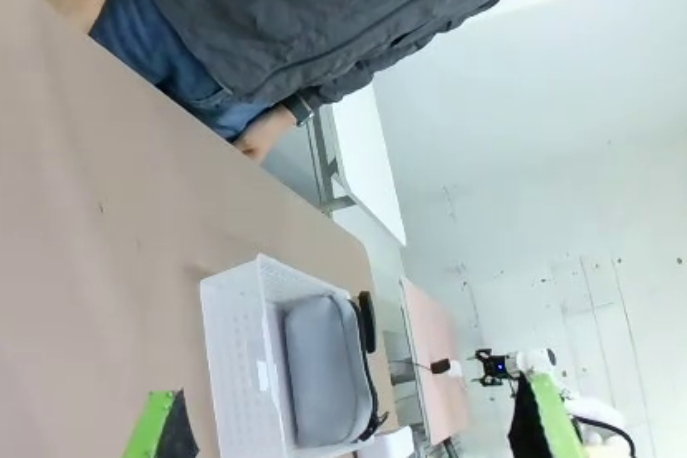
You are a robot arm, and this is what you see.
Could you tell me whether the grey pouch would fit into a gap 0.05 meters wide?

no

Tell me how long the grey pouch is, end to end. Answer in a sentence.

My estimate is 0.186 meters.

